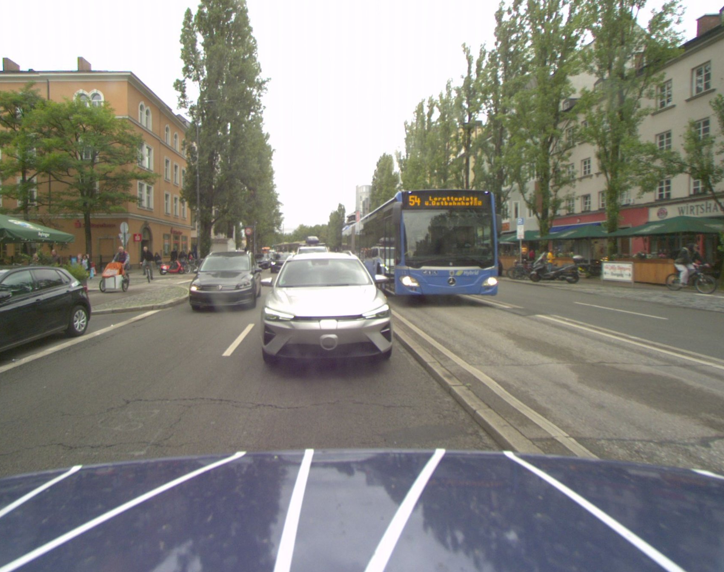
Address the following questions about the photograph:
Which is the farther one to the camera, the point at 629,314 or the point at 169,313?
the point at 629,314

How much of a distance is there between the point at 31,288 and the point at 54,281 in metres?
0.70

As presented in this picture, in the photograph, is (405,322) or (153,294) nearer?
(405,322)

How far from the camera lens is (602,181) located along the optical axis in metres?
32.5

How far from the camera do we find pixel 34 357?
600cm

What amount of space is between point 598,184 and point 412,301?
2843 cm

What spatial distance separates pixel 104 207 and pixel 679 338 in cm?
3044

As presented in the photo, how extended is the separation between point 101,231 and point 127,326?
91.3 ft

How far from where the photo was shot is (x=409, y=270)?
400 inches

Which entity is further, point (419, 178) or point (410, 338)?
point (419, 178)

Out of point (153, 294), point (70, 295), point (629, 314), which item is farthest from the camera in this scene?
point (153, 294)

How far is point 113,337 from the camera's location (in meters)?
7.48

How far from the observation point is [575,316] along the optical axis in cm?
1064

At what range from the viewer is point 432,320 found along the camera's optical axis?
29.0ft

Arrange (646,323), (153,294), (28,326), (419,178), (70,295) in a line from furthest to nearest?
(419,178) > (153,294) > (646,323) > (70,295) > (28,326)

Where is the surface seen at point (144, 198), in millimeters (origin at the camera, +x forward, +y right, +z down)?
(33193, -20486, -8093)

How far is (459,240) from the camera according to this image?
11695mm

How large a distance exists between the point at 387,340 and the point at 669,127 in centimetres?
3054

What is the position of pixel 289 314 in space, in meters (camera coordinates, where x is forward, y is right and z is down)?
(4.82, -0.95, 0.35)

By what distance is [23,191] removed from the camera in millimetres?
23134

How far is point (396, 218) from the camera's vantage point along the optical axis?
32.7 feet

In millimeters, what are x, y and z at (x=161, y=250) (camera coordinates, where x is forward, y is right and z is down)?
(37155, -20768, -3617)

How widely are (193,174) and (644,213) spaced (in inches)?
1326
